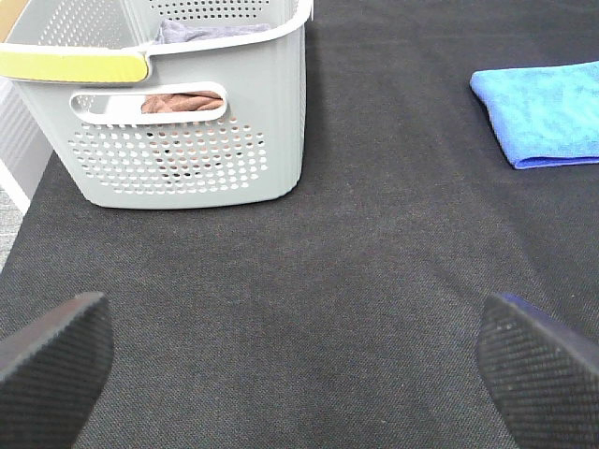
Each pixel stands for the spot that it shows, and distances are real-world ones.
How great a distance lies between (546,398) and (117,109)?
504 millimetres

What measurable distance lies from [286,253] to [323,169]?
0.106m

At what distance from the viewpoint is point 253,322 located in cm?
36.3

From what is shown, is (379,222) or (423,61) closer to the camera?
(379,222)

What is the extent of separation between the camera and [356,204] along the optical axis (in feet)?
1.420

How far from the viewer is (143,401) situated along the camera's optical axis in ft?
1.078

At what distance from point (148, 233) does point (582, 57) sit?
1.759ft

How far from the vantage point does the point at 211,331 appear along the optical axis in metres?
0.360

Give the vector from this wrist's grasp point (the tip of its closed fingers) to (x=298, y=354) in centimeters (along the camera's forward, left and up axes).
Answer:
(22.3, 0.0, -8.0)

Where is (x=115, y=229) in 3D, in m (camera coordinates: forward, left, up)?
(0.433, 0.170, -0.024)

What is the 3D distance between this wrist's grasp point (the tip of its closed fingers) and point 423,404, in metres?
0.238

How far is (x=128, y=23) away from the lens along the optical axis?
575 millimetres

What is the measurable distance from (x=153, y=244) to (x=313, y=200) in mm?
151

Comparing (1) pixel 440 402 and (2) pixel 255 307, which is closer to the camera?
(1) pixel 440 402

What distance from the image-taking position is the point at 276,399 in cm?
32.5

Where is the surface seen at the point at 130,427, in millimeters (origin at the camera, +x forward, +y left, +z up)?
(317, 114, -152)

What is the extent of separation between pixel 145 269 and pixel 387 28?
452 millimetres

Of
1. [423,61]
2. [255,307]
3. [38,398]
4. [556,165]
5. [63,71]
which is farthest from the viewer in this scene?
[423,61]

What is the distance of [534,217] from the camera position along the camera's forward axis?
413 millimetres

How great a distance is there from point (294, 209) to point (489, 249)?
6.83 inches

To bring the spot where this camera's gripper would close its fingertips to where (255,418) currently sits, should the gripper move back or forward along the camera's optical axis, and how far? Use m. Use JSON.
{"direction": "forward", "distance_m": 0.196}

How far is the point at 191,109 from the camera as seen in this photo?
414 mm

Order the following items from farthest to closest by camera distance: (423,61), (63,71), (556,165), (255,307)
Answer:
(423,61), (556,165), (255,307), (63,71)

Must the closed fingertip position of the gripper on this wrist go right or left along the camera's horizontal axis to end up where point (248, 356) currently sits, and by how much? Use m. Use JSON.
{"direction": "left", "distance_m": 0.037}

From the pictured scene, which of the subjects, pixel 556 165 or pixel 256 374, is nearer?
pixel 256 374

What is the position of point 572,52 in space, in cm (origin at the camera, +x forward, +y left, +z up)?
(56.5, -33.2, 18.3)

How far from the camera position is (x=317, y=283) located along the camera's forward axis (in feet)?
1.250
